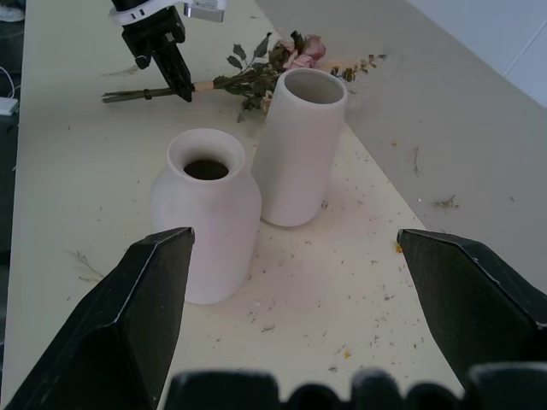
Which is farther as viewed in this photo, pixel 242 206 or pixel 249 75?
pixel 249 75

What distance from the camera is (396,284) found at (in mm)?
330

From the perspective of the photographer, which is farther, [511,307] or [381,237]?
[381,237]

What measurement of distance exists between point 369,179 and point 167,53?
0.279 meters

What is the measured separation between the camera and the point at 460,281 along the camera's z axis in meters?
0.074

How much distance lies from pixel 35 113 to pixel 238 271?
325mm

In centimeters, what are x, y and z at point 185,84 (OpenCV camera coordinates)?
(-10.3, -14.7, 41.0)

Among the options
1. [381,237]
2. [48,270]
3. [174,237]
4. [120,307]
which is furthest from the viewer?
[381,237]

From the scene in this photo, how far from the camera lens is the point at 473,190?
16.97 inches

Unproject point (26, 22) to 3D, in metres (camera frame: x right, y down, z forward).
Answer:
(-0.371, -0.278, 0.511)

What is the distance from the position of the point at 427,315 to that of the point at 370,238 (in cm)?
27.9

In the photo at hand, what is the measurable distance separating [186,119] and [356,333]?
31.5cm

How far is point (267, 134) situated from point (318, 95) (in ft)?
0.176

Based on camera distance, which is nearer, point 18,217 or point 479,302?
point 479,302

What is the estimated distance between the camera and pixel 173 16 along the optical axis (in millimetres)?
353

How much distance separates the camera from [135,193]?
0.344m

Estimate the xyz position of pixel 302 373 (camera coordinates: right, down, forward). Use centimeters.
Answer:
(2.7, 13.4, 26.5)

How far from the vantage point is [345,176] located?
41.1 centimetres

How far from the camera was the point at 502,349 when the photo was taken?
0.063 meters

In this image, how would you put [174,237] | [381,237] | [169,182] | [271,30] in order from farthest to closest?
1. [271,30]
2. [381,237]
3. [169,182]
4. [174,237]

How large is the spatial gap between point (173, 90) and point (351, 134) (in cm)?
24.1

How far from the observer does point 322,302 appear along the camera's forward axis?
305 millimetres

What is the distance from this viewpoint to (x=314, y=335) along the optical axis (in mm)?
286
